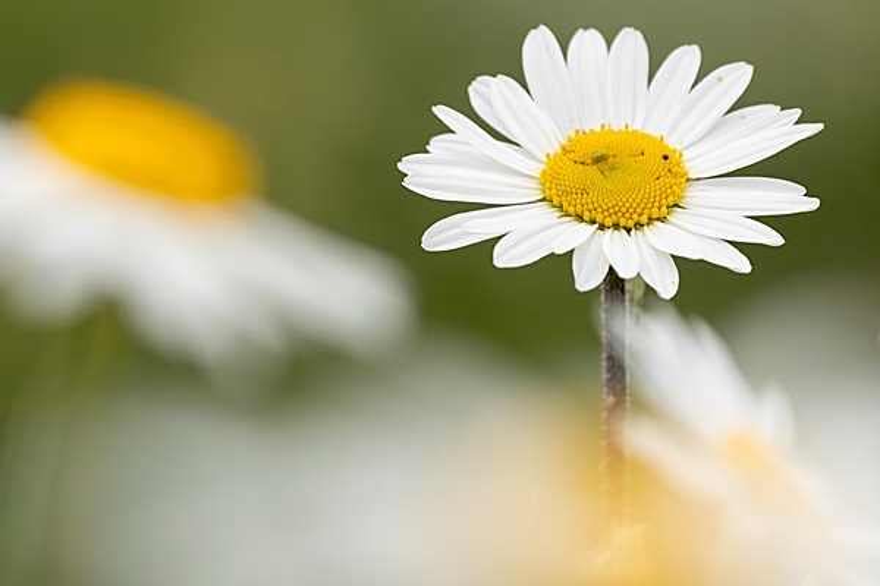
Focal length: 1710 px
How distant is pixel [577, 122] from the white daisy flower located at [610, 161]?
0.7 centimetres
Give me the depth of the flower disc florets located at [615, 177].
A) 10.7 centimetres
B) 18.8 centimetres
B)
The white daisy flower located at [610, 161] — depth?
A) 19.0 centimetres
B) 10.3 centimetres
A)
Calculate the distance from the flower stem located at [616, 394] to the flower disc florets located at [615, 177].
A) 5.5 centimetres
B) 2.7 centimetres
B)
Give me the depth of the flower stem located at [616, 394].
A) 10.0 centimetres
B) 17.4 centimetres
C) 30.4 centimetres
B)
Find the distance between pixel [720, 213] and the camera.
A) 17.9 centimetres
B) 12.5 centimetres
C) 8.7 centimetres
A)
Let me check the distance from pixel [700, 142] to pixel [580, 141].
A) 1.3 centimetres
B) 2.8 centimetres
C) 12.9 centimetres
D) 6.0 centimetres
A)
